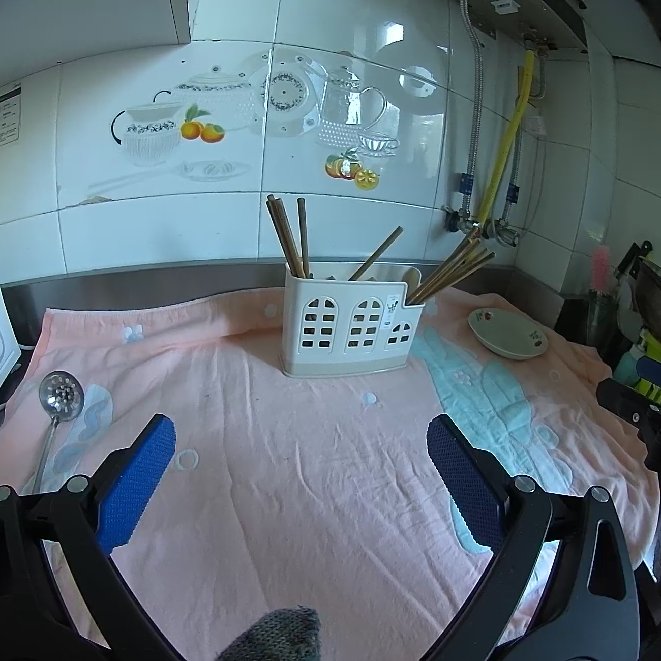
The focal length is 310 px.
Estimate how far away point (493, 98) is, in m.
0.43
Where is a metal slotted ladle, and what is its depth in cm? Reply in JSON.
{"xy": [59, 391], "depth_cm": 29.2}
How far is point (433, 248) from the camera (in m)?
0.58
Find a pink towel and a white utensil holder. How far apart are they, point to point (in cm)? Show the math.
Pink towel: at (316, 499), depth ≈ 26.2 cm
White utensil holder: at (341, 327), depth ≈ 39.1 cm
Difference in the image plane ≈ 16.5 cm
Depth difference = 39.1 − 26.2 = 12.9 cm
Distance = √(difference in the image plane² + depth difference²) = √(16.5² + 12.9²) = 20.9 cm
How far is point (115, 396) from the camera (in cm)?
33.8
